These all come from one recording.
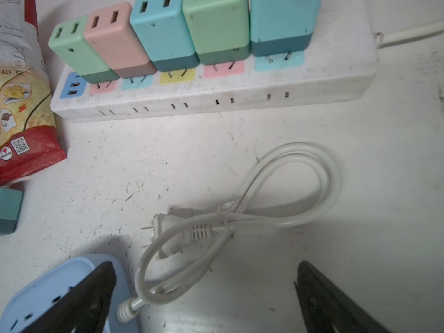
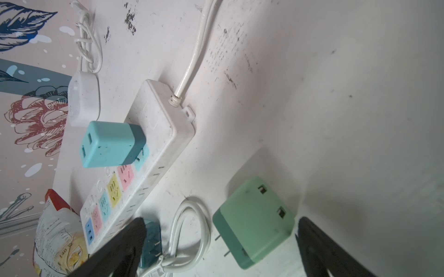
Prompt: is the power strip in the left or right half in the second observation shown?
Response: left

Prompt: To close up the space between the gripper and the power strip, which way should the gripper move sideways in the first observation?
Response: right

